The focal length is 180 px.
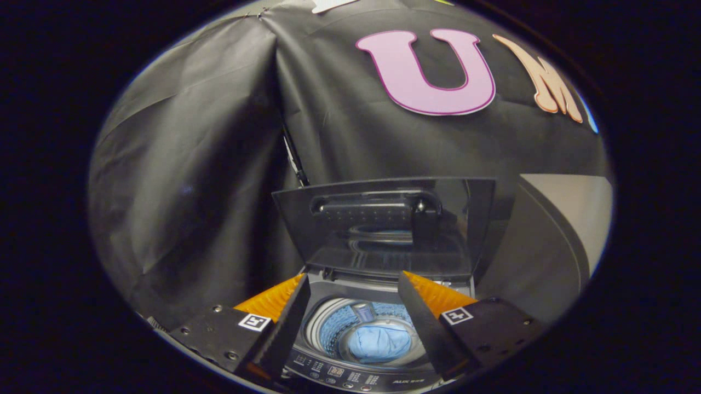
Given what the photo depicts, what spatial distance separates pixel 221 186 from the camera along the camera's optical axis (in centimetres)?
31.4

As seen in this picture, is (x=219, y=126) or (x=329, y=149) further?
(x=329, y=149)

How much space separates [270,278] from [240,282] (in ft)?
0.294

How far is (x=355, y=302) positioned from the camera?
0.958 ft

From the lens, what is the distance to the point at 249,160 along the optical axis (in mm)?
358

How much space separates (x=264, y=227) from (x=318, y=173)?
0.707ft

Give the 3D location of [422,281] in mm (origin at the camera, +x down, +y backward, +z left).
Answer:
(69, -121, -52)

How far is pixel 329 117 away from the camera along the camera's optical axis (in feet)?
1.243

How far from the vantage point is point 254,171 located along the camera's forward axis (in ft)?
1.235

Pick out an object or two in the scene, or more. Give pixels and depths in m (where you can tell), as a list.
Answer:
- drum [328, 334]: 0.240 m
- thin dark rod [296, 161]: 0.457 m
- small top-loading washing machine [362, 377]
- light blue cloth [378, 344]
- dark see-through lid [383, 227]

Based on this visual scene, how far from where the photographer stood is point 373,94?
1.061 feet

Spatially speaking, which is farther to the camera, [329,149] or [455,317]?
[329,149]

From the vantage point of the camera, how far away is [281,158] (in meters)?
0.434

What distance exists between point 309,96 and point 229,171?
0.900 feet

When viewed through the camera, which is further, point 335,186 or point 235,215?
point 235,215

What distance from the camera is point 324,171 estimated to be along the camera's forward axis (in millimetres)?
453

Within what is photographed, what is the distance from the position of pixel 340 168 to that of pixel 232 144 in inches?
10.92

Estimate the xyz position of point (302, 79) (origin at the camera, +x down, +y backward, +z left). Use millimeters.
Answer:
(-354, -323, 132)
